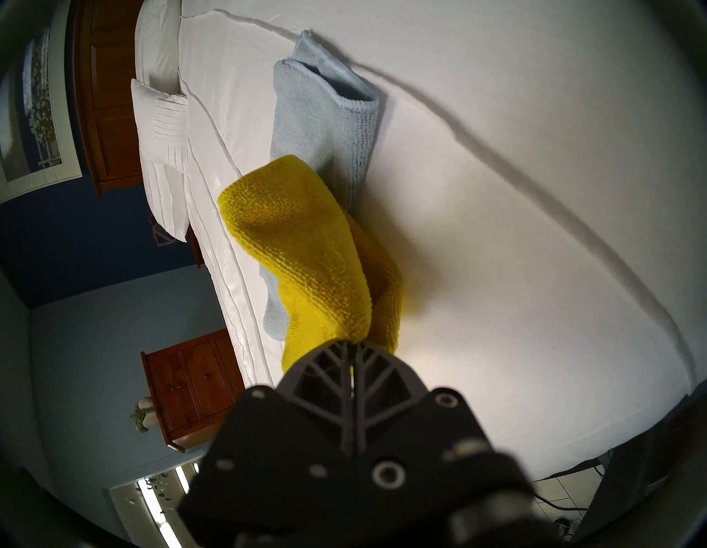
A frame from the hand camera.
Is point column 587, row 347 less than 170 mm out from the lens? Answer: Yep
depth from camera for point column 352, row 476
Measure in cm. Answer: 4.7
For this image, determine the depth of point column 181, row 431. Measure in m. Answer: 1.427
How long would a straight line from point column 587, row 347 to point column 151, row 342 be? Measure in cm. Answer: 271.6
